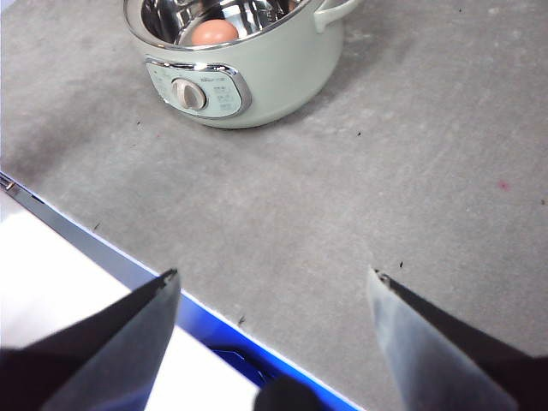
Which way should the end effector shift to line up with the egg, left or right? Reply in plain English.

In this image, the egg sits on the gripper's left.

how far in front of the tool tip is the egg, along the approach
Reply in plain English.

Ignoring sideways offset, the egg is ahead of the fingertips along the gripper's pointing direction by 39.4 cm.

